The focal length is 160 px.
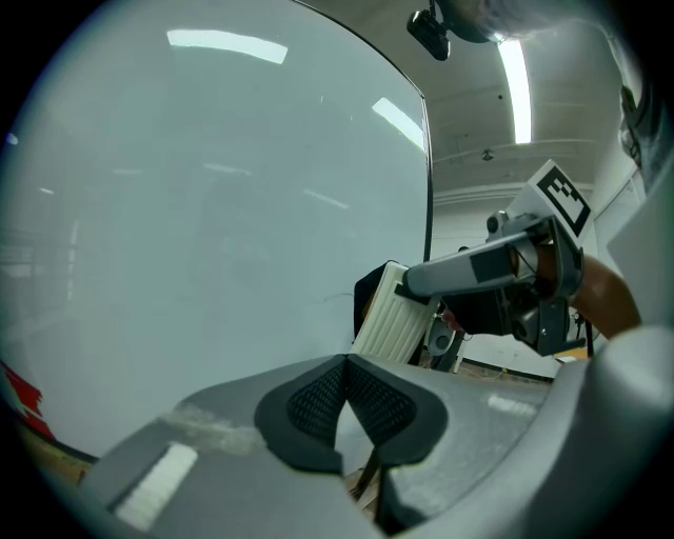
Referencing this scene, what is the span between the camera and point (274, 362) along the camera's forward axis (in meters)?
0.15

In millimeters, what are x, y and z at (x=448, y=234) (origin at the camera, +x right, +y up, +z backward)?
(2167, 738, -2732)

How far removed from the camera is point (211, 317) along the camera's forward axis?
0.11 meters

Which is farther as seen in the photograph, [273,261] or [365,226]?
[365,226]

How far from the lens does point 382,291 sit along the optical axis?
0.387 ft

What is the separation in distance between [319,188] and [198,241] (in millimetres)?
131

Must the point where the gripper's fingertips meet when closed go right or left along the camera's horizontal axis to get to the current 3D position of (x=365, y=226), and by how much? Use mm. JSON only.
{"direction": "right", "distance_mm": 30}

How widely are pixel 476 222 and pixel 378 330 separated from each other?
11.930 feet

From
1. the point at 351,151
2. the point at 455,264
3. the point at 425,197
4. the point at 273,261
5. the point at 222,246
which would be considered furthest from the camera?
the point at 425,197

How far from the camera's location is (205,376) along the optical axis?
10.7cm

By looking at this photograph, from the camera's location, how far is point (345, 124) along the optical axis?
0.18 m

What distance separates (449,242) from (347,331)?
336.5 cm

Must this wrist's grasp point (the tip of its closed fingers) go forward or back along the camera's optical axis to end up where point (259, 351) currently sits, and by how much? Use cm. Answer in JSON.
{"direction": "forward", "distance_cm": 2.9}

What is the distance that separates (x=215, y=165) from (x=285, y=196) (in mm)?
72

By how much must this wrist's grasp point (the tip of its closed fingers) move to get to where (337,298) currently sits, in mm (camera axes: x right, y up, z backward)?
(-9, 21, -80)

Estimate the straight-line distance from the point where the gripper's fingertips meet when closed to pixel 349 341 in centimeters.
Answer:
10.6

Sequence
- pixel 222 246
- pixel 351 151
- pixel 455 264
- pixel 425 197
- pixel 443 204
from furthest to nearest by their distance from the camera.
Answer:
pixel 443 204 → pixel 425 197 → pixel 351 151 → pixel 222 246 → pixel 455 264

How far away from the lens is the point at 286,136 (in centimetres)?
13.6

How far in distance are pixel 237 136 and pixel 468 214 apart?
146.76 inches

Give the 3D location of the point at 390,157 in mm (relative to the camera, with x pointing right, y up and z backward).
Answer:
(89, 197, -232)

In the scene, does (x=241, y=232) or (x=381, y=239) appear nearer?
(x=241, y=232)

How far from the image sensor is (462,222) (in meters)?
2.58

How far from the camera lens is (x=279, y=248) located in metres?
0.15

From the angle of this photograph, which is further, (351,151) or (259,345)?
(351,151)

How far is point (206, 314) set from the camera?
111mm

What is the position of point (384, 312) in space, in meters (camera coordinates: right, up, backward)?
(0.036, -0.031, -0.117)
